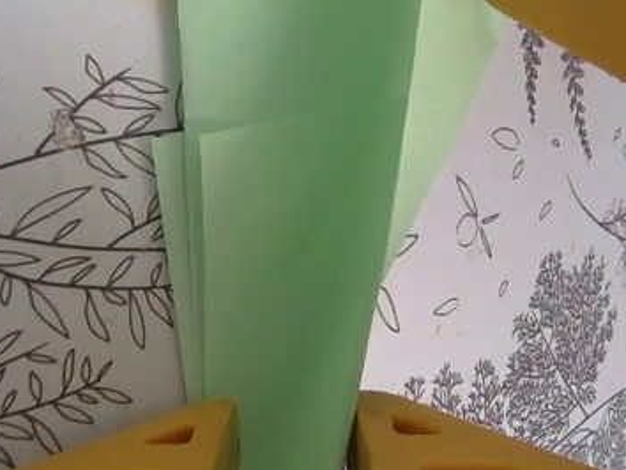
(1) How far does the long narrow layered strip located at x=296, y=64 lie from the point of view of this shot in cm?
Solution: The image puts the long narrow layered strip located at x=296, y=64 at a depth of 8.8 cm.
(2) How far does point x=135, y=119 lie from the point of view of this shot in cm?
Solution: The image puts point x=135, y=119 at a depth of 8.2 cm.
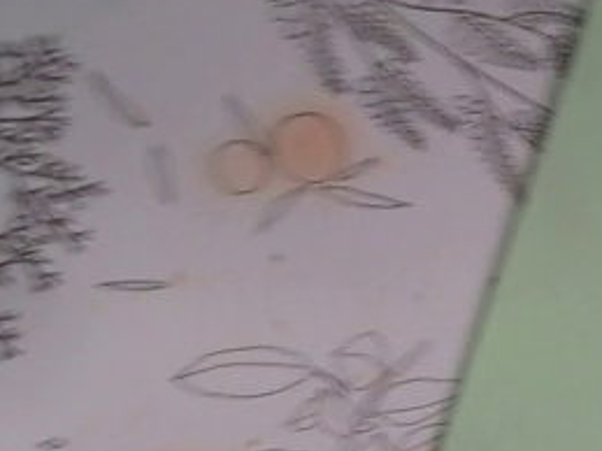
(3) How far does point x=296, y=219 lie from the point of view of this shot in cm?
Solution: The image puts point x=296, y=219 at a depth of 14.5 cm.
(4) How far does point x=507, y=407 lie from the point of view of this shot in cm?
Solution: The image puts point x=507, y=407 at a depth of 16.0 cm.
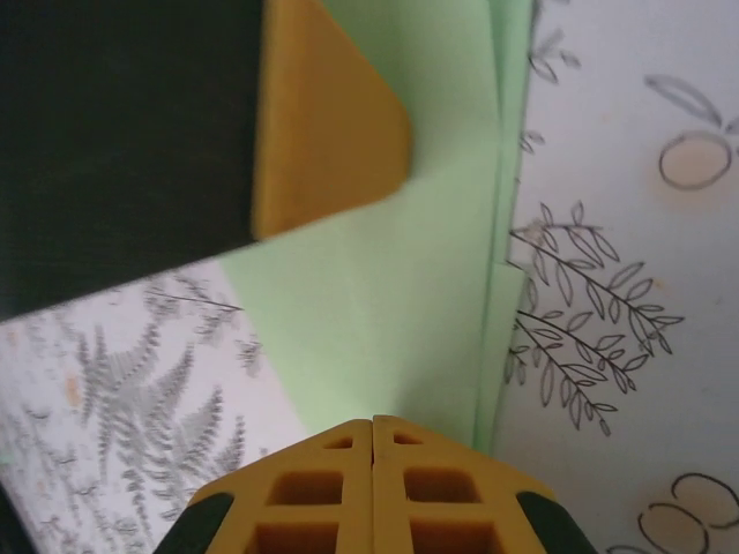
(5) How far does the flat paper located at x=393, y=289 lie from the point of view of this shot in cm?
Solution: The image puts the flat paper located at x=393, y=289 at a depth of 10.0 cm.
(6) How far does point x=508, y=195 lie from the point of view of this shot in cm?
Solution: The image puts point x=508, y=195 at a depth of 8.2 cm.
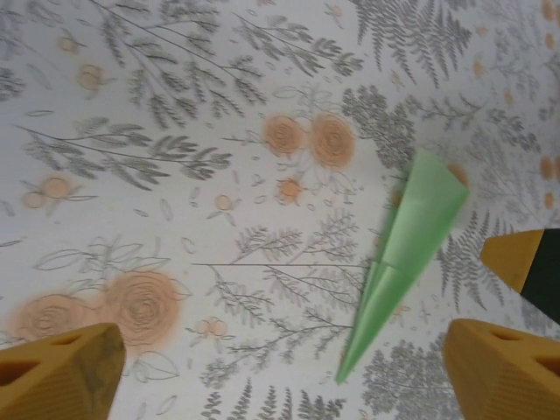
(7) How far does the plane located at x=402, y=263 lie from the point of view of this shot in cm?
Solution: The image puts the plane located at x=402, y=263 at a depth of 28.5 cm.
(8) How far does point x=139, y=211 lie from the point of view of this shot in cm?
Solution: The image puts point x=139, y=211 at a depth of 19.3 cm.
